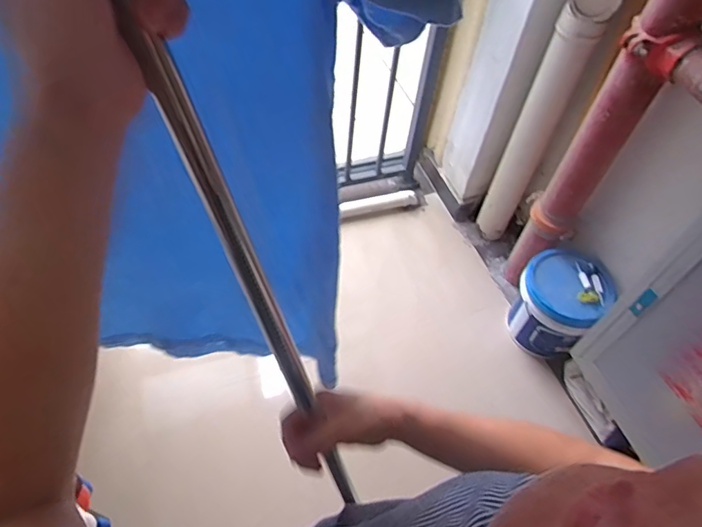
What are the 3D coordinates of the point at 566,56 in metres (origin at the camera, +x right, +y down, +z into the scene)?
(0.552, -0.529, 1.260)

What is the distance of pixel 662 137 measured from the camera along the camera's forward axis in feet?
3.618

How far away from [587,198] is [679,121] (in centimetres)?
33.3

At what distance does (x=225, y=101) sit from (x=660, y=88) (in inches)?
41.24

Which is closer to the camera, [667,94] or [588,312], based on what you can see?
[667,94]

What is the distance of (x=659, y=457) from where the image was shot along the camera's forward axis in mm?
1172

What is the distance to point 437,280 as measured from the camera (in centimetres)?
165.1

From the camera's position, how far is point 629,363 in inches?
46.08

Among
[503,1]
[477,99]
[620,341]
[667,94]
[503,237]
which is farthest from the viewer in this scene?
[503,237]

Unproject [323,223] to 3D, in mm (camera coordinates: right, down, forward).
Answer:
(-25, -36, 440)

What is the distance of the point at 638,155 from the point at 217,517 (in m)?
1.442

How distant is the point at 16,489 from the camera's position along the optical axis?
23.0 cm

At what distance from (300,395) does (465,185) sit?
142.3cm

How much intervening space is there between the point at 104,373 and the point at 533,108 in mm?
1418

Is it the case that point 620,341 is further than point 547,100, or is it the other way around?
point 547,100

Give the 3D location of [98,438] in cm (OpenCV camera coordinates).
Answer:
(-65.4, 45.2, 127.6)

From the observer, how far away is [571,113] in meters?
1.399

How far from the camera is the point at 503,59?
137.0 centimetres

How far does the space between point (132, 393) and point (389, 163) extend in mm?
1159

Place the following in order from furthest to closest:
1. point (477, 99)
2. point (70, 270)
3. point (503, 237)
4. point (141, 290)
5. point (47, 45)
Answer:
point (503, 237), point (477, 99), point (141, 290), point (70, 270), point (47, 45)

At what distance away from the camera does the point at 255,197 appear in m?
0.437

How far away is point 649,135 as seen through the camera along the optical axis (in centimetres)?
113.3
